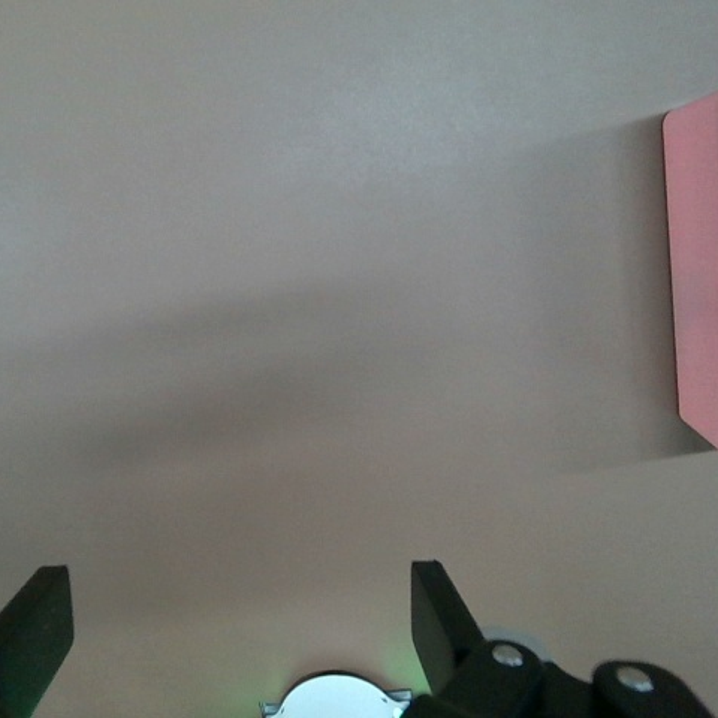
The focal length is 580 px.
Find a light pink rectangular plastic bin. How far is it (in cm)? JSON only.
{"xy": [712, 133], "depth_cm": 44.5}
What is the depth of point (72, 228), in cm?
57.8
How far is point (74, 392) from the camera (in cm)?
62.4
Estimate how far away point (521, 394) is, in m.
0.587
